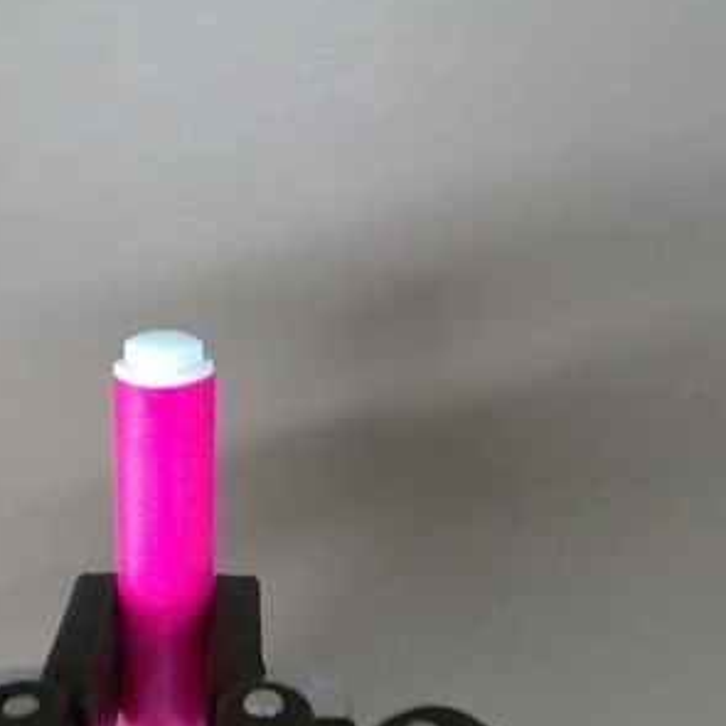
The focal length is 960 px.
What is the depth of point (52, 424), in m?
0.33
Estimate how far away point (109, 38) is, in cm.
30.8
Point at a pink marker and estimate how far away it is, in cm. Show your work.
Location: (163, 377)
Edge pixels: (119, 590), (212, 590)
Apparent size = 212 - 119 = 93 px
Actual size ≈ 1.4 cm
Distance from the camera = focal length × actual size / apparent size = 960 × 1.4 / 93 = 14.5 cm
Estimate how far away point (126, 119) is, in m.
0.31
